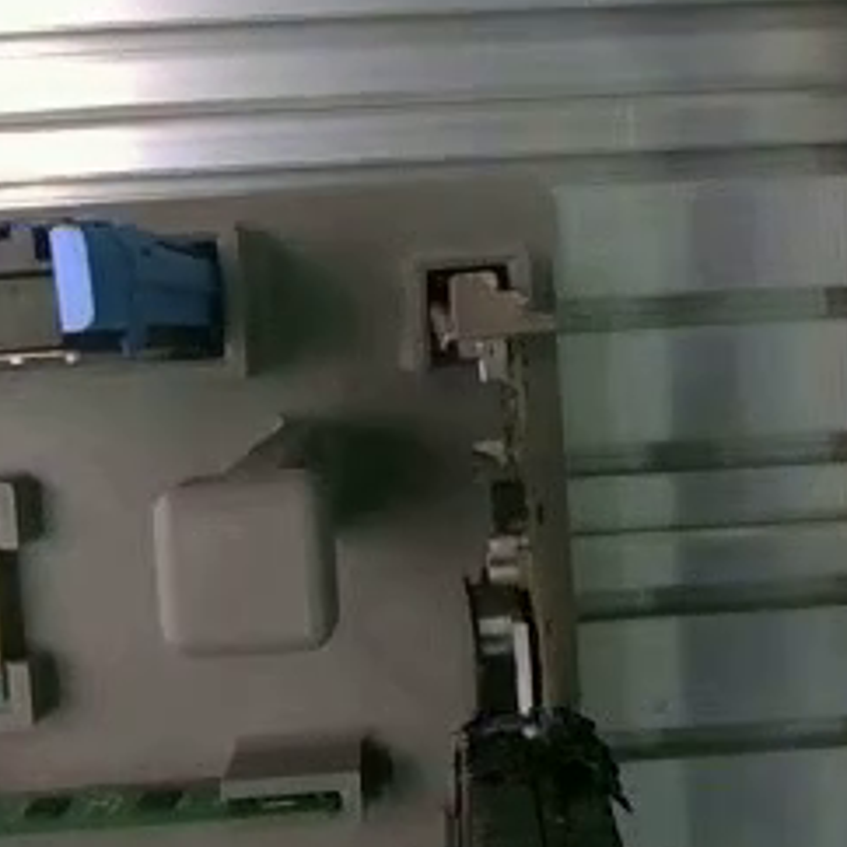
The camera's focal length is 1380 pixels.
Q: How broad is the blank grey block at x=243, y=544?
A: 1.1 in
